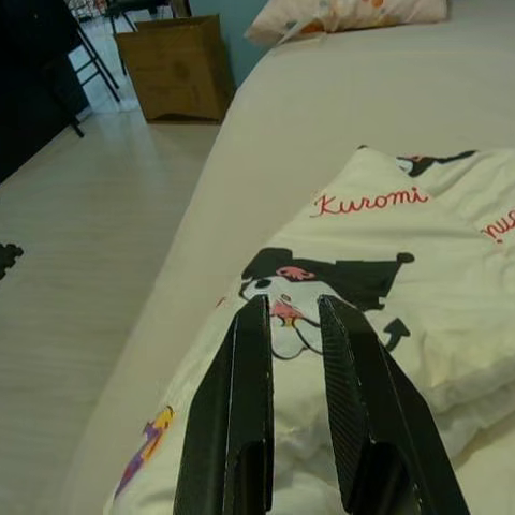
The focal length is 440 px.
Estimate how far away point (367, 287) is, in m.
0.48
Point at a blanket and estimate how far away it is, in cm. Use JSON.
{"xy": [484, 306], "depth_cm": 42.7}
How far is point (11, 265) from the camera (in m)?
1.46
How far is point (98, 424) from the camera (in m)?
0.52
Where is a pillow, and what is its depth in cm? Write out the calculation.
Location: (281, 20)
Opposite edges: (253, 22), (432, 22)
Apparent span = 432 - 253 = 179 px
True span ≈ 56.7 cm
Distance = focal length × true span / apparent span = 440 × 56.7 / 179 = 139.4 cm
